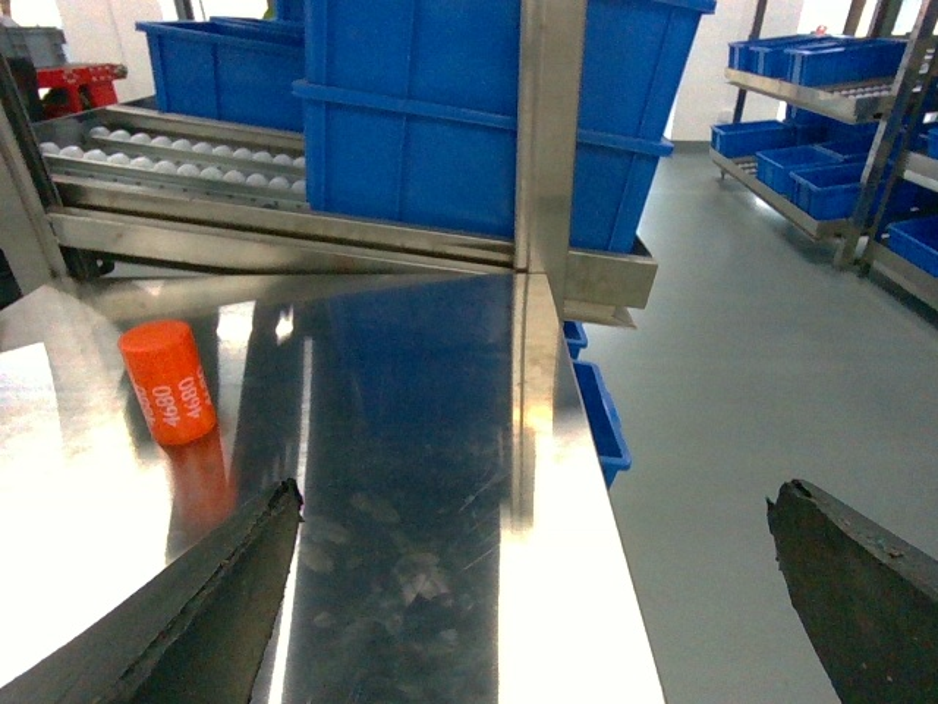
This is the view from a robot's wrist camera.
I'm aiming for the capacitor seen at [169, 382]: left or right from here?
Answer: left
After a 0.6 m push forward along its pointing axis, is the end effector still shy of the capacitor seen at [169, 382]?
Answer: No
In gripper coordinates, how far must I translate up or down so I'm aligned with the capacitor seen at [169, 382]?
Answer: 0.147 m down
